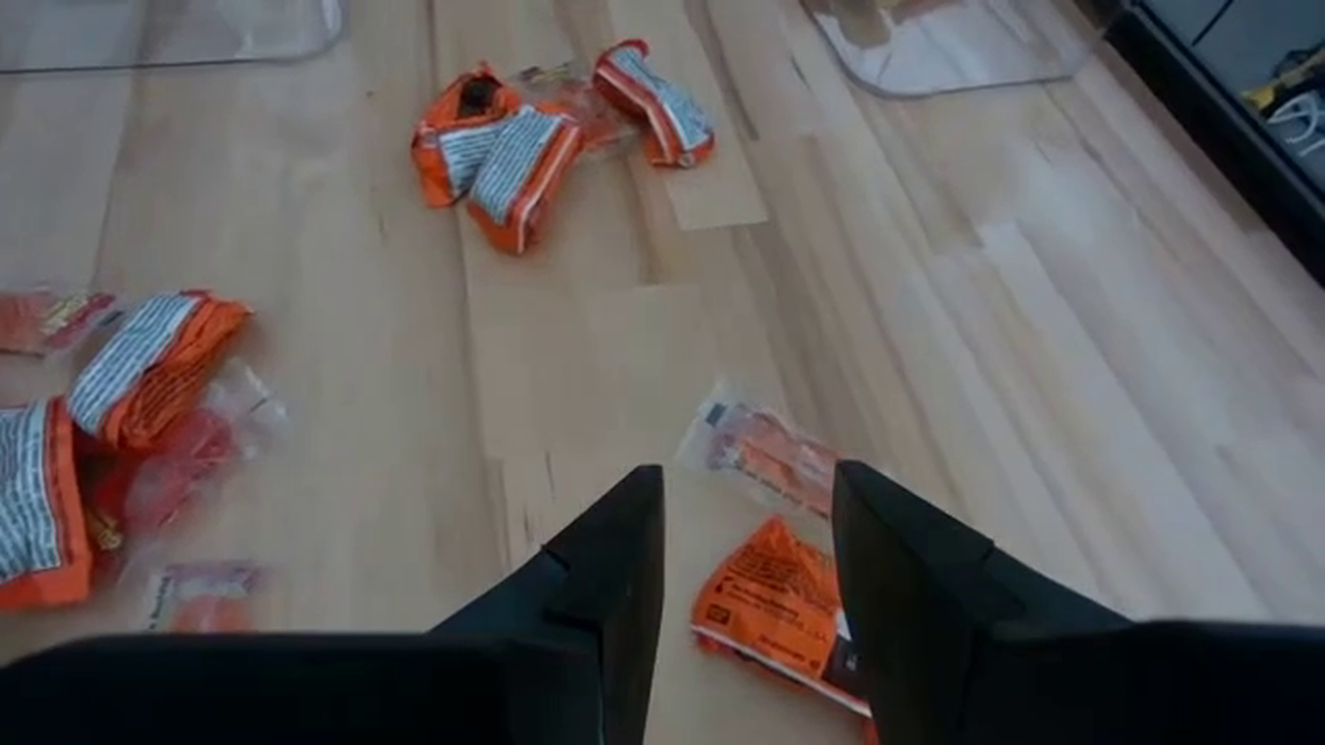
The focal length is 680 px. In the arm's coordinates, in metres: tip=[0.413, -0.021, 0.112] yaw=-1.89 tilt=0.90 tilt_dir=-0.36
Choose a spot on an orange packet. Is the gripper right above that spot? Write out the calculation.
Orange packet: pixel (767, 617)
Where the gripper would land: (678, 629)
Error right in the picture ≈ 0.025 m
Error up in the picture ≈ 0.001 m
Picture right, in the arm's axes = (cos(yaw), sin(yaw)) = (cos(-1.89), sin(-1.89)) = (-0.314, -0.949)
Picture up, in the arm's axes = (-sin(yaw), cos(yaw)) = (0.949, -0.314)
Move = error right × picture right + error up × picture up = 0.025 × (-0.314, -0.949) + 0.001 × (0.949, -0.314) = (-0.007, -0.024) m
Goal = tip + move = (0.413, -0.021) + (-0.007, -0.024) = (0.406, -0.045) m
Length of the move = √((-0.007)² + (-0.024)²) = 0.025 m
Lined up (within 0.02 m)? 0.025 ≥ 0.02, so no
